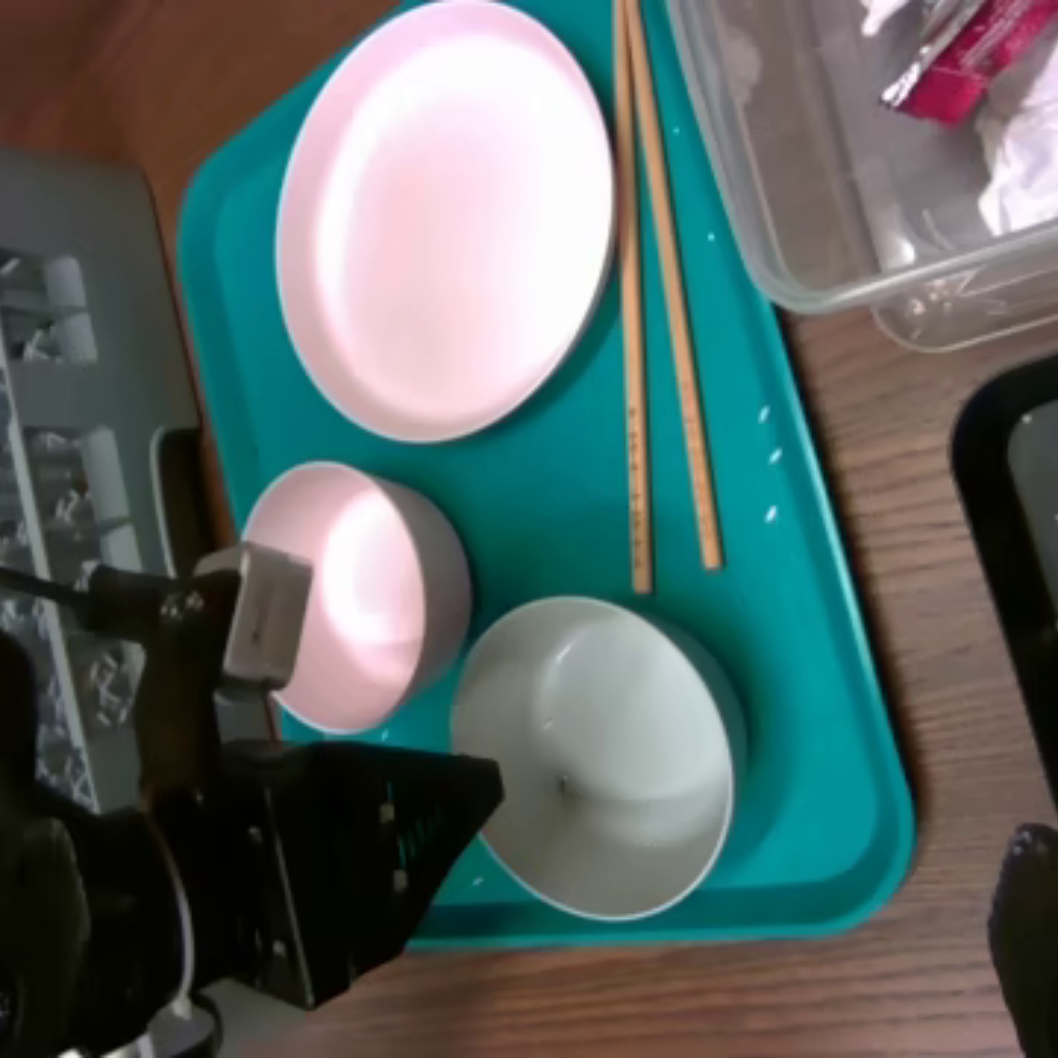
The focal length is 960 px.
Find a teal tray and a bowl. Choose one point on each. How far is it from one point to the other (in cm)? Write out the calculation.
Teal tray: at (524, 483), depth ~ 41.3 cm
Bowl: at (595, 703), depth ~ 39.7 cm
Offset across the image ~ 9.7 cm
Depth offset = 41.3 - 39.7 = 1.6 cm
Total distance = sqrt(offset across the image**2 + depth offset**2) = sqrt(9.7**2 + 1.6**2) = 9.8 cm
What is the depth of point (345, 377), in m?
0.453
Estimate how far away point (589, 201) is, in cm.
37.5
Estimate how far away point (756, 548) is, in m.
0.356
